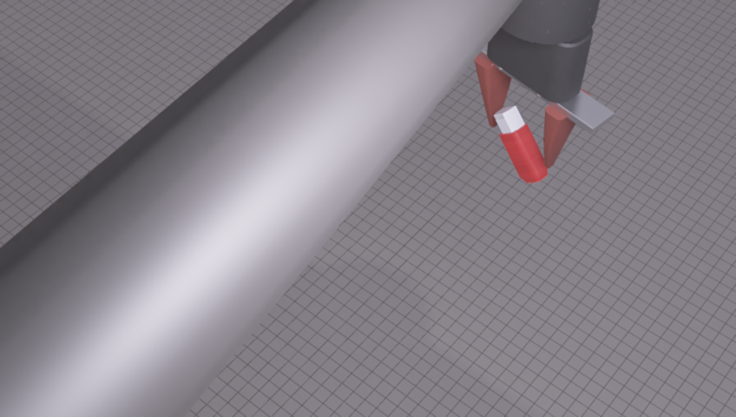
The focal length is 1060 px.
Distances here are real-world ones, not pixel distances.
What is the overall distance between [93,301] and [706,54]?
2.01 meters

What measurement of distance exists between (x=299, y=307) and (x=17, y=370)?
148.0 cm

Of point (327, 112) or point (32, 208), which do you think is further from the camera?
point (32, 208)

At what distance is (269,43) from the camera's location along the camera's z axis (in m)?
0.34

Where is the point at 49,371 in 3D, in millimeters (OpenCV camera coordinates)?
(-70, 36, 233)

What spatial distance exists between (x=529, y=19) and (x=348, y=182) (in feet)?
1.10

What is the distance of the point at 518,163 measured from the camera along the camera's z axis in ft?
2.49

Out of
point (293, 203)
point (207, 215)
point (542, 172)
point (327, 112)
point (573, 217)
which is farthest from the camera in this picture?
point (573, 217)

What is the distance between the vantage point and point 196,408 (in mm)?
1586

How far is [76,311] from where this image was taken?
0.800ft

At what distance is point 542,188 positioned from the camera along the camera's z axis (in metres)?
1.87

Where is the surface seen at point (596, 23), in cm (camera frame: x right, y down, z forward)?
(46.6, -37.6, 215.0)

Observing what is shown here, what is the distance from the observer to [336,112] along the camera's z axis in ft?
1.06

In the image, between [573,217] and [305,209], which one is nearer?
[305,209]

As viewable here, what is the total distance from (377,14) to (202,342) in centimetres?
14.2

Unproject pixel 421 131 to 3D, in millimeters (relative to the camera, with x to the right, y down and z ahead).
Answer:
(99, -142, 1955)

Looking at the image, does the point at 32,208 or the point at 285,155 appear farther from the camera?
the point at 32,208

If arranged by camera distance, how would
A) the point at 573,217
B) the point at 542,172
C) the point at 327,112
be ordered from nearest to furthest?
the point at 327,112 → the point at 542,172 → the point at 573,217

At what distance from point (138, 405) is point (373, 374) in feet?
4.57

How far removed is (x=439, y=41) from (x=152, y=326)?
6.66 inches

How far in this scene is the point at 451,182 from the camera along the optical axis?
187.6cm

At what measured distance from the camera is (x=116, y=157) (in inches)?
11.50

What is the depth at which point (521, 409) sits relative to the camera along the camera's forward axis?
5.207 feet
